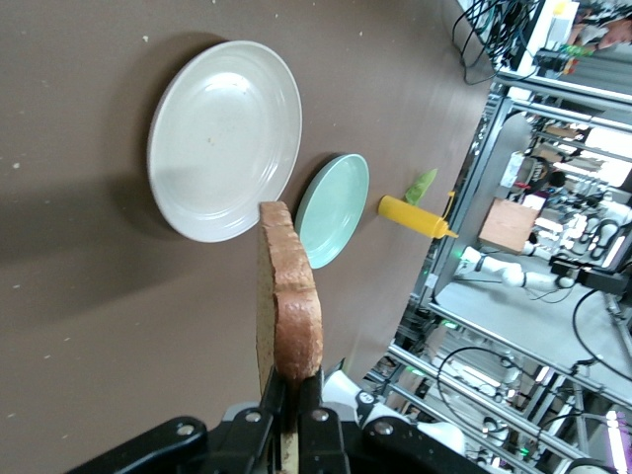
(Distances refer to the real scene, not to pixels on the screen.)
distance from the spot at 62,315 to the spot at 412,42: 66.2 centimetres
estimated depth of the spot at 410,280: 152.3 centimetres
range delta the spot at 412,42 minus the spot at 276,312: 52.9 centimetres
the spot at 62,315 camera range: 32.5 centimetres
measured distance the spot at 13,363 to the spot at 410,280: 136.2 centimetres
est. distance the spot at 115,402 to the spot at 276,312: 37.8 centimetres
